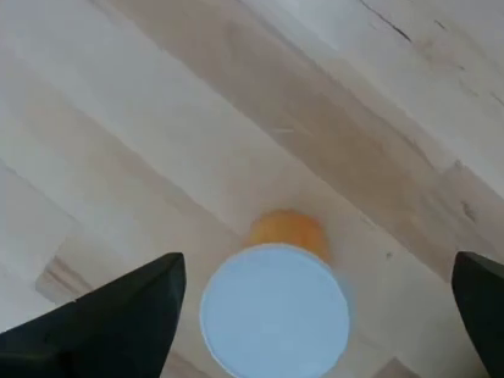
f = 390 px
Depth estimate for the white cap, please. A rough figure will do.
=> 114 millimetres.
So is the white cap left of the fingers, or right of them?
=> Left.
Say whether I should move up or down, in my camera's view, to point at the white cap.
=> Down.
